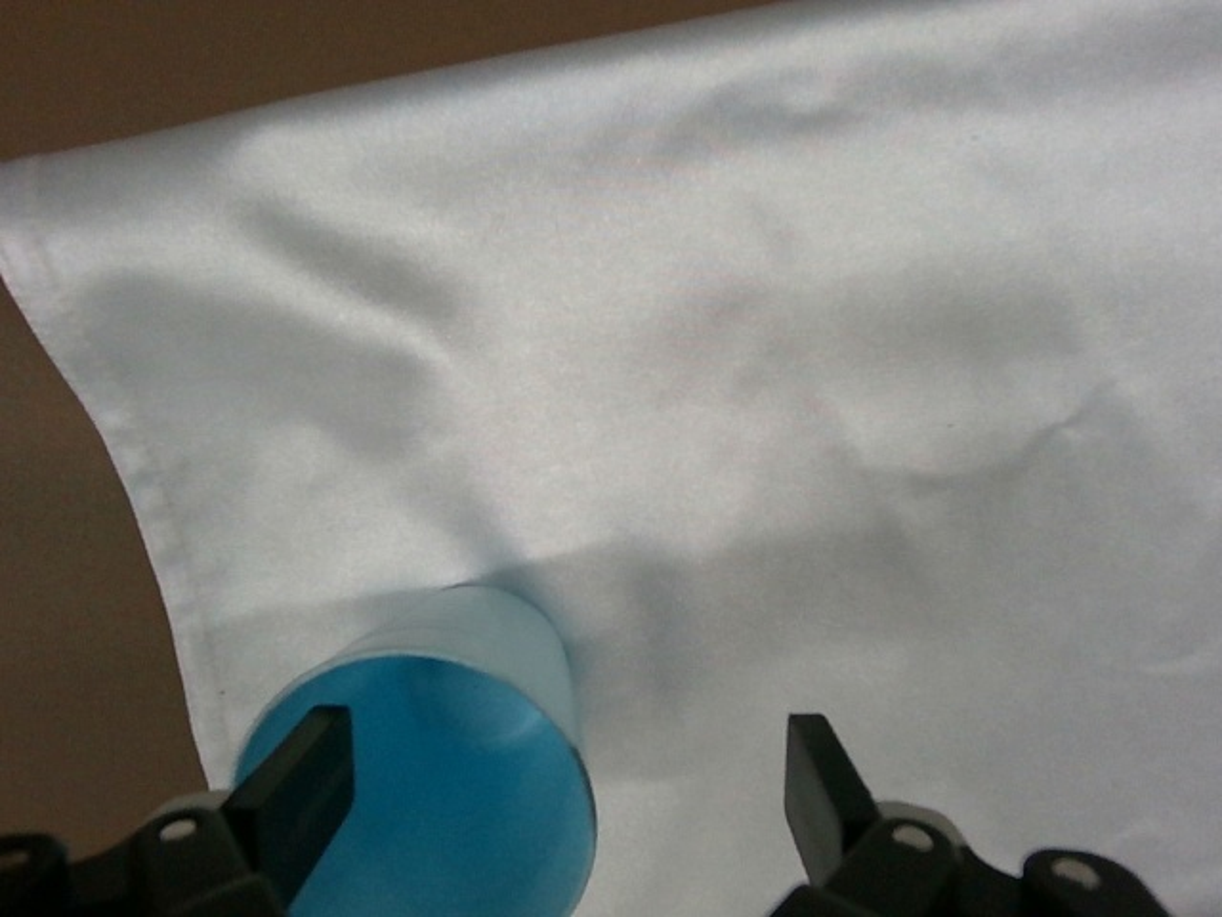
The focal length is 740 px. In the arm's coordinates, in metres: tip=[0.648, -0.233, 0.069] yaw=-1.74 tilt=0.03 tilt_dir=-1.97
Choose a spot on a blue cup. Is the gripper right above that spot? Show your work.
Blue cup: at (468, 822)
Spot straight below the gripper: (571, 739)
Offset right in the picture ≈ -0.030 m
Offset up in the picture ≈ -0.038 m
Picture right, in the arm's axes = (cos(yaw), sin(yaw)) = (cos(-1.74), sin(-1.74)) = (-0.168, -0.986)
Picture up, in the arm's axes = (-sin(yaw), cos(yaw)) = (0.986, -0.168)
Move = offset right · picture right + offset up · picture up = -0.030 · (-0.168, -0.986) + (-0.038) · (0.986, -0.168) = (-0.032, 0.036) m
Goal = tip + move = (0.648, -0.233) + (-0.032, 0.036) = (0.616, -0.197) m
Distance to move = √((-0.032)² + 0.036²) = 0.048 m
Lined up (within 0.02 m)? 0.048 ≥ 0.02, so no
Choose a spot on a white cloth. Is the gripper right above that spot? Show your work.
White cloth: at (778, 339)
Spot straight below the gripper: (571, 739)
Offset right in the picture ≈ 0.062 m
Offset up in the picture ≈ 0.093 m
Picture right, in the arm's axes = (cos(yaw), sin(yaw)) = (cos(-1.74), sin(-1.74)) = (-0.168, -0.986)
Picture up, in the arm's axes = (-sin(yaw), cos(yaw)) = (0.986, -0.168)
Move = offset right · picture right + offset up · picture up = 0.062 · (-0.168, -0.986) + 0.093 · (0.986, -0.168) = (0.081, -0.077) m
Goal = tip + move = (0.648, -0.233) + (0.081, -0.077) = (0.729, -0.310) m
Distance to move = √(0.081² + (-0.077)²) = 0.112 m
Lined up (within 0.02 m)? 0.112 ≥ 0.02, so no
